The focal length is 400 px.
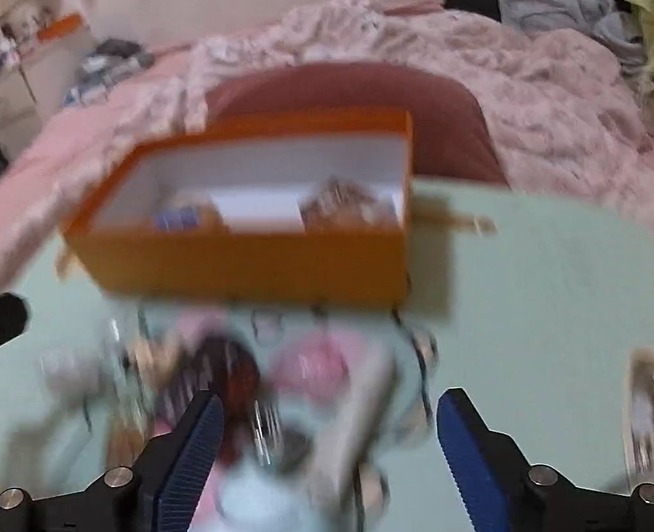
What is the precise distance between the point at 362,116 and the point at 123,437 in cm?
25.9

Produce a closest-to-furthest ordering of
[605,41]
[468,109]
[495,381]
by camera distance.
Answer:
[495,381] → [468,109] → [605,41]

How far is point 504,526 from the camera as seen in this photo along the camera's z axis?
0.060m

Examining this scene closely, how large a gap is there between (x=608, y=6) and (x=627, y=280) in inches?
36.60

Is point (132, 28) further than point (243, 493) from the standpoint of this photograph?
Yes

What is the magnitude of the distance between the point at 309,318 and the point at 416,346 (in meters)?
0.067

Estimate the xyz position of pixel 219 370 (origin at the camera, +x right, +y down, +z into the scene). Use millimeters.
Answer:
(-50, 49, 177)

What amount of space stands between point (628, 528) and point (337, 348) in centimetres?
18.0

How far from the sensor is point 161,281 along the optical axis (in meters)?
0.257

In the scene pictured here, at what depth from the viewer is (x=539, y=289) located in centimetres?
22.8

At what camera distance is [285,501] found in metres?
0.163

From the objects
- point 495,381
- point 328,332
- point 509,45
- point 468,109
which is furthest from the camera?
point 509,45

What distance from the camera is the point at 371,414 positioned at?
0.178 metres

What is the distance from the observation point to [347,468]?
0.527 ft

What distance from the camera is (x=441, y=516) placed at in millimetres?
148

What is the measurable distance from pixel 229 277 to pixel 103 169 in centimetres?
44.4

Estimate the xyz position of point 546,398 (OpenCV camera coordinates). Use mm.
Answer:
(115, 68, 178)

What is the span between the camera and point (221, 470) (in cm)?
17.7

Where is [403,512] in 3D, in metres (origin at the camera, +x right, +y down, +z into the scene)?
(0.034, 0.110, 0.152)

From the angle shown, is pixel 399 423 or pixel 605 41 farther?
pixel 605 41

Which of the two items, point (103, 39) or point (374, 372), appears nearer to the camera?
point (374, 372)

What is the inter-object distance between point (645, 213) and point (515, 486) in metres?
0.484

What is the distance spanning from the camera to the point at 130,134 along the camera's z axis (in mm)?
639
